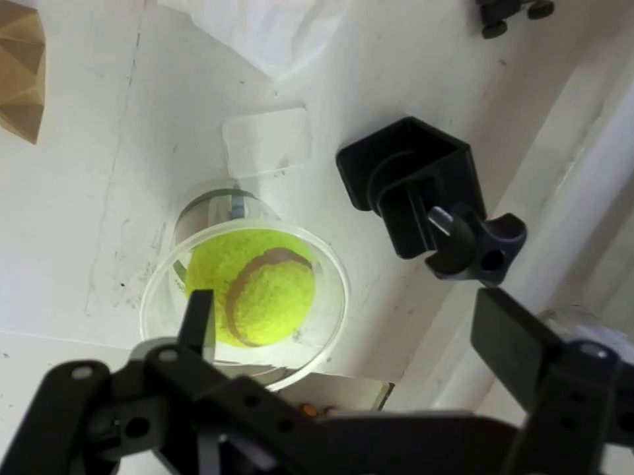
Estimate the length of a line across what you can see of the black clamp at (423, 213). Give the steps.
Actual size ≈ 5.5 cm
Endpoints: (392, 242), (475, 168)
Apparent size = √((475 − 392)² + (242 − 168)²) = 111 px
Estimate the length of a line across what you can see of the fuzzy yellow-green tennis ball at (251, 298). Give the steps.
Actual size ≈ 5.6 cm
Endpoints: (243, 229), (257, 346)
Apparent size = √((257 − 243)² + (346 − 229)²) = 118 px
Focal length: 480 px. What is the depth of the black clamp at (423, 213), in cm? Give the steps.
Distance from the camera = focal length × actual size ÷ apparent size = 480 × 5.5 ÷ 111 = 23.8 cm
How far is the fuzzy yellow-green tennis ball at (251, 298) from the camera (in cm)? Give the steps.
Distance from the camera = focal length × actual size ÷ apparent size = 480 × 5.6 ÷ 118 = 22.8 cm
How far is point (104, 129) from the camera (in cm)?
27.2
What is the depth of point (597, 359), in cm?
11.1
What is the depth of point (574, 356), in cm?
11.3
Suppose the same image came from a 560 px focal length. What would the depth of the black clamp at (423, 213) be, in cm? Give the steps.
Distance from the camera = focal length × actual size ÷ apparent size = 560 × 5.5 ÷ 111 = 27.7 cm
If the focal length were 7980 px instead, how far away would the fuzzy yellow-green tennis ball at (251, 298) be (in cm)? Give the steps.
Distance from the camera = focal length × actual size ÷ apparent size = 7980 × 5.6 ÷ 118 = 378.7 cm
